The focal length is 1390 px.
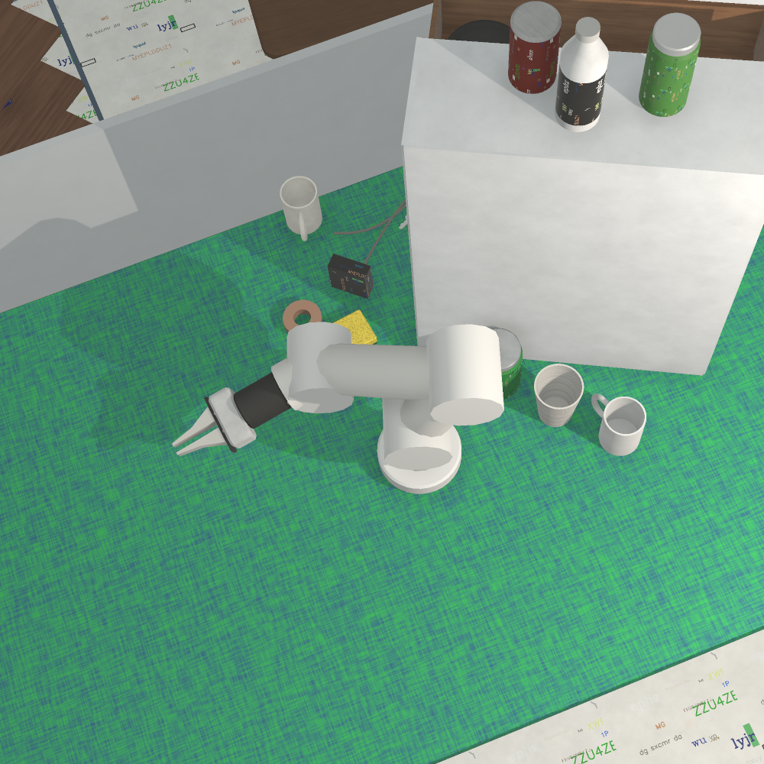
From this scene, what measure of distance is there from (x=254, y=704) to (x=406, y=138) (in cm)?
95.9

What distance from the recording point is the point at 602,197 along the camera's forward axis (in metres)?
1.929

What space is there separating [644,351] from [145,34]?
6.986ft

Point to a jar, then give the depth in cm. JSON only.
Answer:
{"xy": [669, 64], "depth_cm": 175.9}

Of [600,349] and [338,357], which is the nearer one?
[338,357]

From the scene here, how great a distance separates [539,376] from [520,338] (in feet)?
0.292

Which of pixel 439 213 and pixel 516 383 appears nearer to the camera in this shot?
pixel 439 213

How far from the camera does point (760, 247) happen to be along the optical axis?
252.1cm

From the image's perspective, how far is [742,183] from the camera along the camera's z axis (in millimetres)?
1853

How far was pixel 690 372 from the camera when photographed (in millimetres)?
2424

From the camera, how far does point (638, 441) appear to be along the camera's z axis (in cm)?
235.4

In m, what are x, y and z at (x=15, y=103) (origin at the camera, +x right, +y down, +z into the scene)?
(-0.883, -0.671, 3.344)

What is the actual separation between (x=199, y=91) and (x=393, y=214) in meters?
0.420

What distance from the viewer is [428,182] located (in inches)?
76.81

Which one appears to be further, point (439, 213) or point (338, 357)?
point (338, 357)

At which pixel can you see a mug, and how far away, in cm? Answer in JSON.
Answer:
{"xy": [301, 205], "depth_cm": 260.6}

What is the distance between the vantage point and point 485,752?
309.3 cm

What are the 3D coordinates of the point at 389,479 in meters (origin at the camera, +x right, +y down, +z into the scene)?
(0.012, 0.166, 2.368)

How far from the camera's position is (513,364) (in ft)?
7.589
